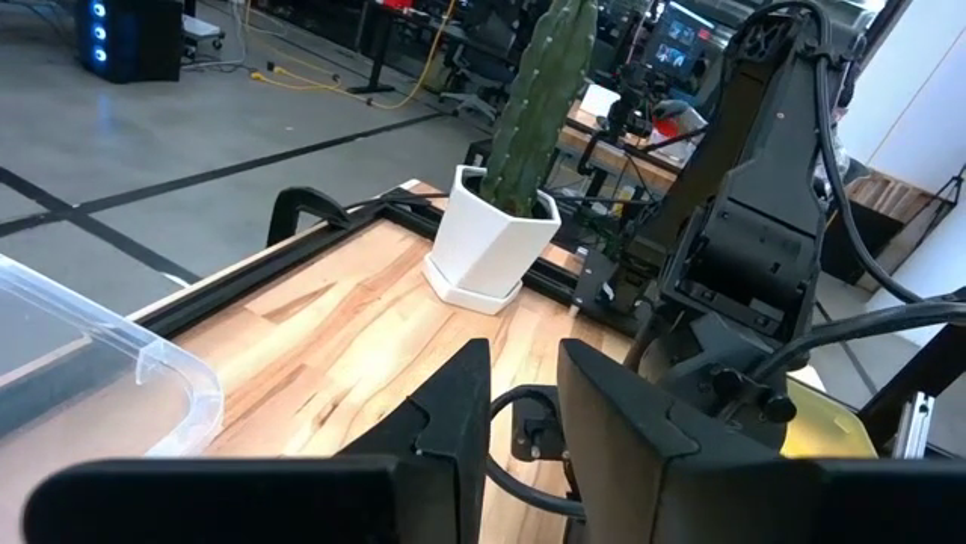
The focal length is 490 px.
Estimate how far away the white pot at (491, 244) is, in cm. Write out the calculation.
True span ≈ 11.8 cm
Edges: (440, 226), (534, 259)
Span in pixels = √((534 - 440)² + (259 - 226)²) = 100 px
Distance = focal length × true span / span in pixels = 490 × 11.8 / 100 = 57.8 cm
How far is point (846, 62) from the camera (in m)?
0.336
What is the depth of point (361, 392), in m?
0.434
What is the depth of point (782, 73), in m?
0.327
